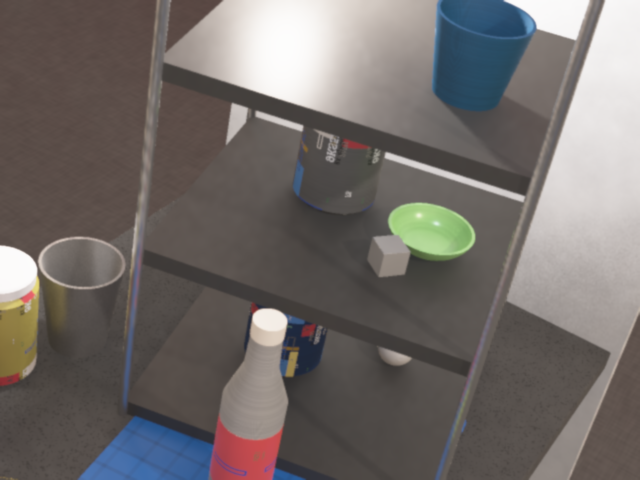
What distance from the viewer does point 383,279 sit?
1.127 metres

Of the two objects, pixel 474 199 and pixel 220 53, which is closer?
pixel 220 53

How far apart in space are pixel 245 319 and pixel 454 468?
29.4 centimetres

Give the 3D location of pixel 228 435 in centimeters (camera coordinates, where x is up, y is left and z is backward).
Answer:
(-17.7, 8.3, -106.9)

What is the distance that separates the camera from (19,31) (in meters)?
3.307

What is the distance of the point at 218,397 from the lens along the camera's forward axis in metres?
1.241

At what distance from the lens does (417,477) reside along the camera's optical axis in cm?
119.6

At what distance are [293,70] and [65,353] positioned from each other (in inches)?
17.74

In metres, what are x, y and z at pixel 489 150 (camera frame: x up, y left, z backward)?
(0.073, -0.138, -0.961)

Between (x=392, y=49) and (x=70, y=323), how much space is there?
0.450m

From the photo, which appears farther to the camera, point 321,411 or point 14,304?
point 321,411

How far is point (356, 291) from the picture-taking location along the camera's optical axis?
1.104m

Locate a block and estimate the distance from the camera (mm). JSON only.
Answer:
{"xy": [388, 255], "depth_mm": 1115}

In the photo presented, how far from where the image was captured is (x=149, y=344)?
1317 millimetres

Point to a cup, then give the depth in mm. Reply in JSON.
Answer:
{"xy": [478, 57], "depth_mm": 973}

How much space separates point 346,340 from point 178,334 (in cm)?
19.3

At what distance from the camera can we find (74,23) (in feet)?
11.166

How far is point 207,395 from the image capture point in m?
1.241

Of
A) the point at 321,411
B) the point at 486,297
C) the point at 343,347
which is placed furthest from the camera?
the point at 343,347
